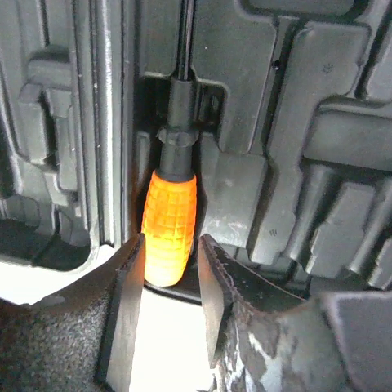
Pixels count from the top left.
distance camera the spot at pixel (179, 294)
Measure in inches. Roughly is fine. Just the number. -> 7
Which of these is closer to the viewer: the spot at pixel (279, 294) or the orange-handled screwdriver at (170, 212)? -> spot at pixel (279, 294)
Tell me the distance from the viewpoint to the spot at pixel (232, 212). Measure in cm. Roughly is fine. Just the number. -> 16
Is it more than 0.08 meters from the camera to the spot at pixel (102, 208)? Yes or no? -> yes
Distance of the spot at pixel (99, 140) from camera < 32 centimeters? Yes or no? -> yes
